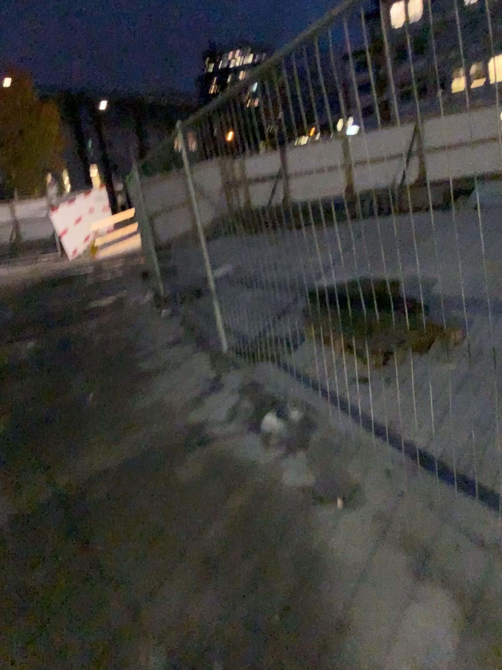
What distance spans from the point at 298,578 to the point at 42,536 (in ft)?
4.58

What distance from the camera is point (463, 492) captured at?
7.97 feet

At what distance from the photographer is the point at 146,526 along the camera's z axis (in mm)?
2697

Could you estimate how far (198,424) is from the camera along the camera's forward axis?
3850 millimetres

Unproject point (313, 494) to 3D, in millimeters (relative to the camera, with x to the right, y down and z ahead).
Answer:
(308, 803, 2672)

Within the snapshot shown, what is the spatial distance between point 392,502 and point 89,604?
4.37 ft

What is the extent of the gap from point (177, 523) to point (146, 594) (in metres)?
0.47

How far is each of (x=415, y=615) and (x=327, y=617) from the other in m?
0.30

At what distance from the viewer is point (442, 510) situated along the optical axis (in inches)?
88.3

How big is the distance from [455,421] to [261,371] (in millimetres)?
1276

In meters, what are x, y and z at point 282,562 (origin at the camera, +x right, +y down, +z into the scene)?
(0.13, 0.95, 2.24)

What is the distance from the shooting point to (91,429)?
13.5 feet

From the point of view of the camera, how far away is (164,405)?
4324 millimetres

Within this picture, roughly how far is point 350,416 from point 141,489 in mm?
1260

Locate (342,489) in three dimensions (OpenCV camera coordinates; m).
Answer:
(0.44, 0.77, 2.66)

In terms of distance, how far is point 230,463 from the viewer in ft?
10.4

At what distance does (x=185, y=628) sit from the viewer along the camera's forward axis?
200 centimetres

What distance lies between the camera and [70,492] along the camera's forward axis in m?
3.21
